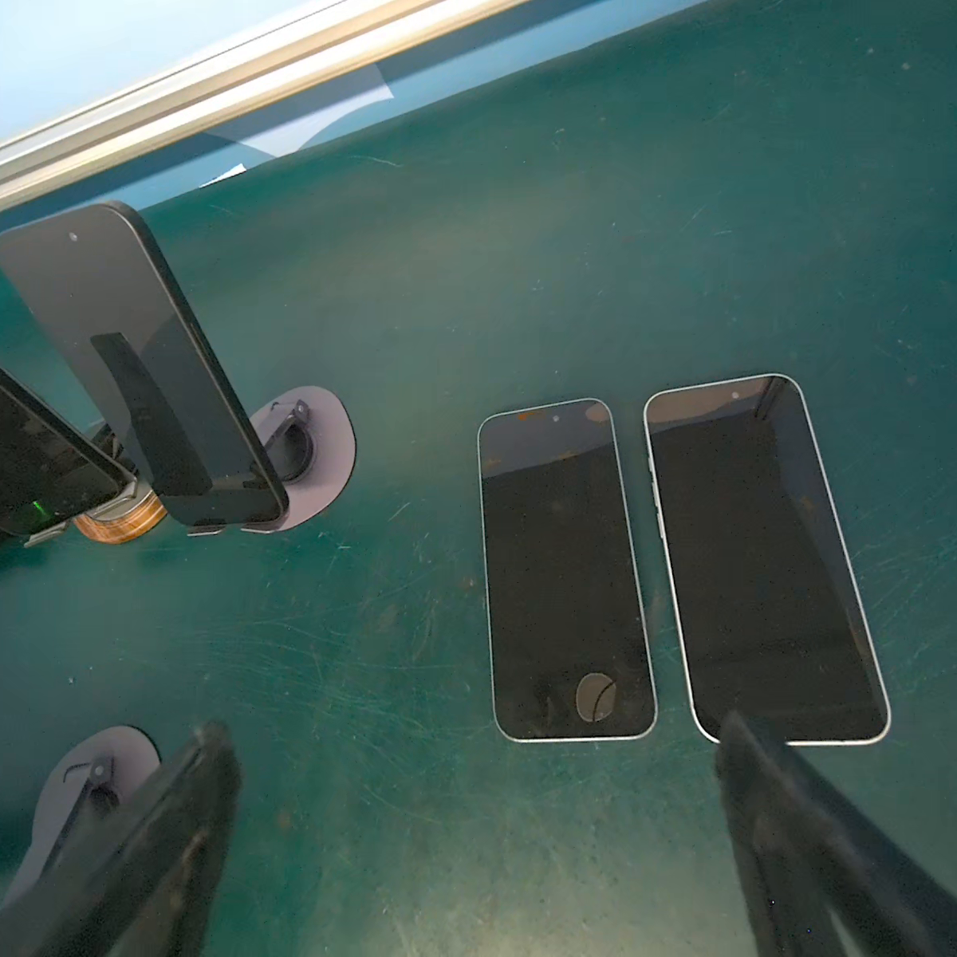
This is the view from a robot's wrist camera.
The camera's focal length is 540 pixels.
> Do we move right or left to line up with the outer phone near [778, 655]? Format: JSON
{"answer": "right"}
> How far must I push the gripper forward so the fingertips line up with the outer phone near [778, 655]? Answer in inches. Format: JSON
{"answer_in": 3.9}
